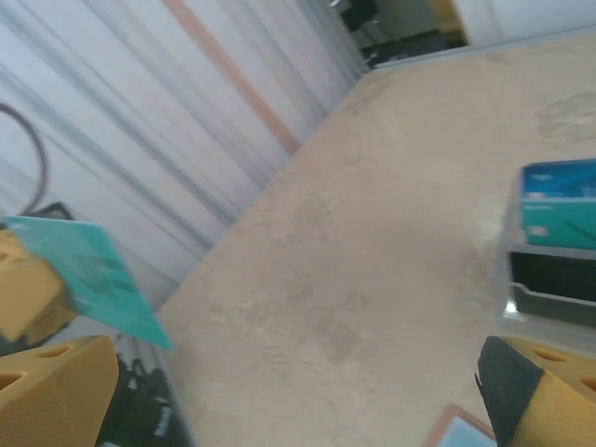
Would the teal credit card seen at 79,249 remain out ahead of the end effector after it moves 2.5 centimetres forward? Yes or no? Yes.
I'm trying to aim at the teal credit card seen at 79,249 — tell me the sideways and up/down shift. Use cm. You'd go 7.8 centimetres left and 0.5 centimetres up.
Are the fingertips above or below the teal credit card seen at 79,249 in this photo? The fingertips appear below the teal credit card seen at 79,249 in the photo.
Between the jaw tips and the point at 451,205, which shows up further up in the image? In the image, the point at 451,205 appears further up.
